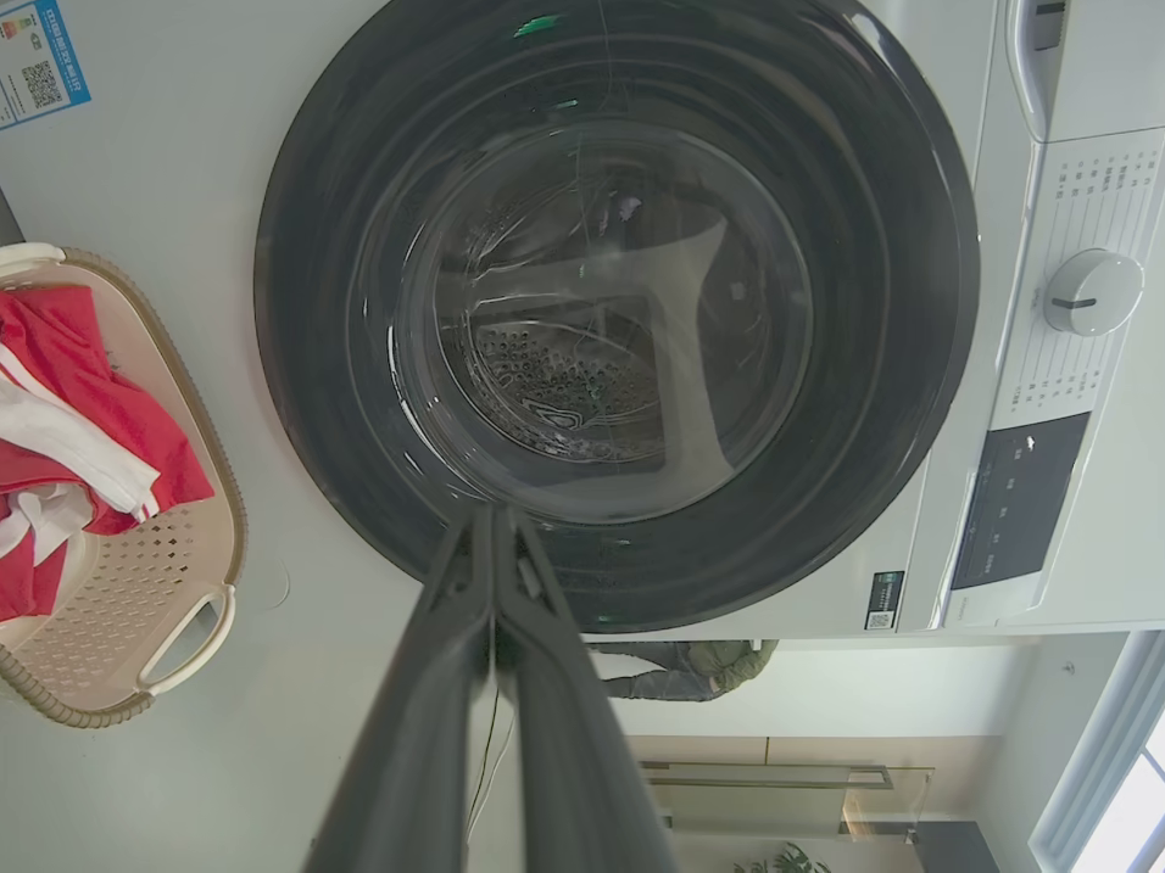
[request] What's the minimum gripper opening that fits around the dial located at (x=1090, y=291)? [inches] Reply in plain English.
[reply] Looks like 1.8 inches.
[request] Give the depth of the dial located at (x=1090, y=291) relative to the camera. [inches] Reply in plain English.
[reply] Close to 11.6 inches.
[request] how far is it the dial located at (x=1090, y=291) to the white washing machine located at (x=206, y=156)
[inches] Reply in plain English.
[reply] Somewhere around 18.3 inches.
